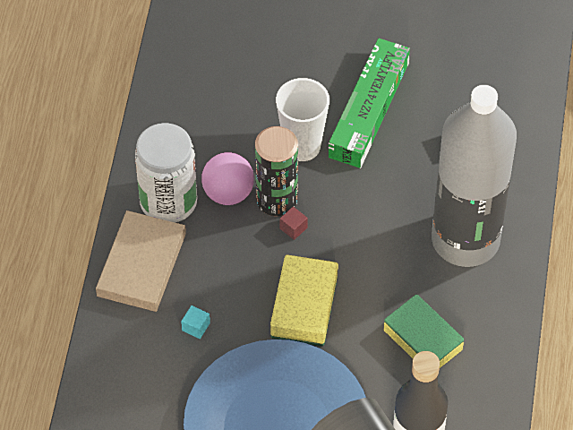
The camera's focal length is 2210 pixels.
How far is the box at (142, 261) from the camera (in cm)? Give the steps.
Real size ≈ 8.2 cm
Endpoints: (111, 249), (171, 272)
Size in pixels = √((171 - 111)² + (272 - 249)²) = 64 px
Depth = focal length · real size / size in pixels = 2210 · 8.2 / 64 = 283.2 cm
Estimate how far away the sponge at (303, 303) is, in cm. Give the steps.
Real size ≈ 10.7 cm
Endpoints: (296, 341), (312, 259)
Size in pixels = √((312 - 296)² + (341 - 259)²) = 84 px
Depth = focal length · real size / size in pixels = 2210 · 10.7 / 84 = 281.5 cm
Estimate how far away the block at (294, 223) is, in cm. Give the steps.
Real size ≈ 3.2 cm
Endpoints: (284, 214), (302, 231)
Size in pixels = √((302 - 284)² + (231 - 214)²) = 25 px
Depth = focal length · real size / size in pixels = 2210 · 3.2 / 25 = 282.9 cm
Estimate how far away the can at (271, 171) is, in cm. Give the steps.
Real size ≈ 5.2 cm
Endpoints: (255, 171), (297, 171)
Size in pixels = 297 - 255 = 42 px
Depth = focal length · real size / size in pixels = 2210 · 5.2 / 42 = 273.6 cm
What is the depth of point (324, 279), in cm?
273.5
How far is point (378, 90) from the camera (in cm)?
288.7
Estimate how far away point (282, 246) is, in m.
2.801
